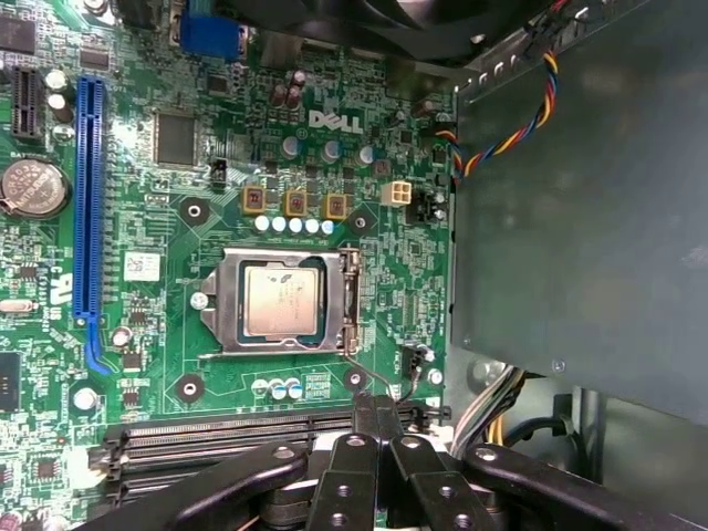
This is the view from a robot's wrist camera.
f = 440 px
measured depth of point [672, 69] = 5.2 in
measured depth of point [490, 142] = 8.3 in
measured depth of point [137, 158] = 7.0 in
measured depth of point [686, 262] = 5.0 in
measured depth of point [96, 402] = 6.9 in
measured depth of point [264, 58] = 7.3 in
